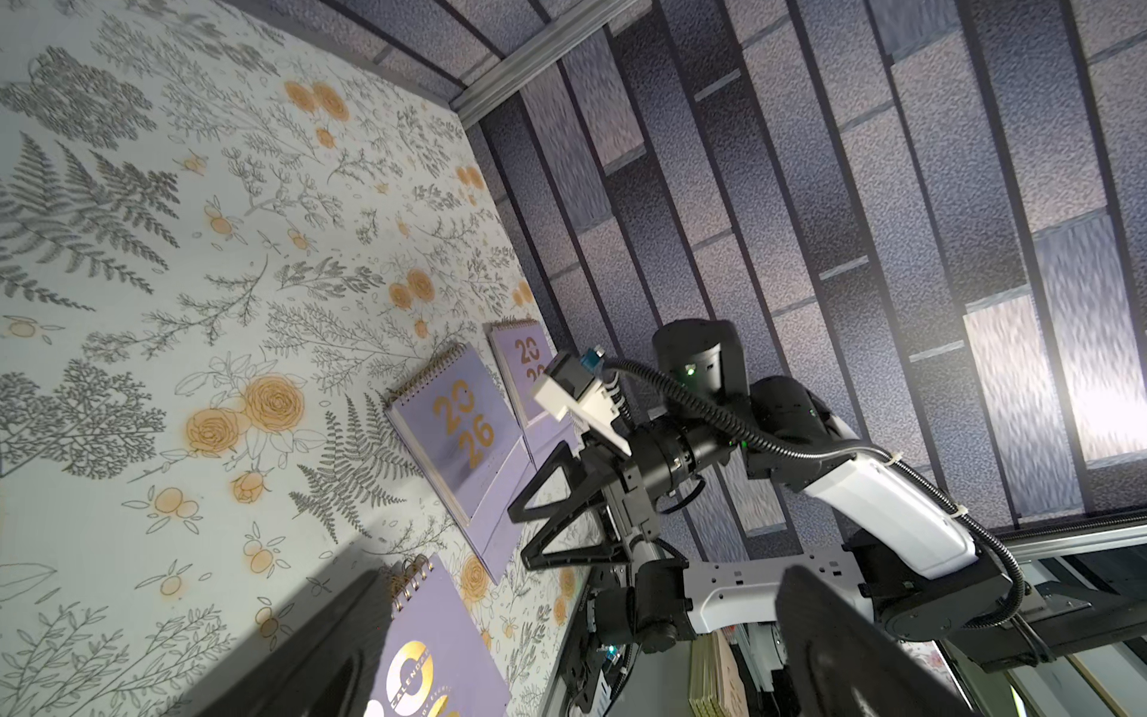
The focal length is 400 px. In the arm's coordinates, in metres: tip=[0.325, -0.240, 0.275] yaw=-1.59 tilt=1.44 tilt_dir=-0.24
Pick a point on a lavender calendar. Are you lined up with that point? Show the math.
Lavender calendar: pixel (451, 419)
Going straight down, the gripper lands at: (108, 712)
Gap right in the picture: about 0.123 m
Gap up in the picture: about 0.243 m
Picture right, in the arm's axes = (cos(yaw), sin(yaw)) = (cos(-1.59), sin(-1.59)) = (-0.019, -1.000)
Picture up, in the arm's axes = (-sin(yaw), cos(yaw)) = (1.000, -0.019)
Move = gap right * picture right + gap up * picture up = 0.123 * (-0.019, -1.000) + 0.243 * (1.000, -0.019) = (0.241, -0.128) m
New position = tip + move = (0.325, -0.240) + (0.241, -0.128) = (0.566, -0.368) m
Distance to move = sqrt(0.241^2 + (-0.128)^2) = 0.273 m
Lined up (within 0.02 m)? 0.273 >= 0.02, so no
